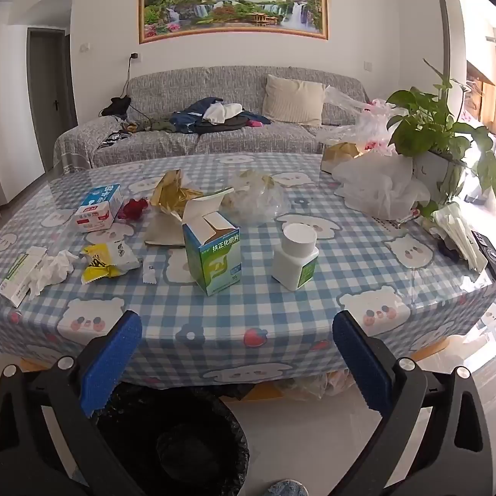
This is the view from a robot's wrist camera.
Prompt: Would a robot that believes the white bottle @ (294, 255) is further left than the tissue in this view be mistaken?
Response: yes

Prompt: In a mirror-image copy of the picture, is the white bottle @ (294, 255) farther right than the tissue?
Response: no

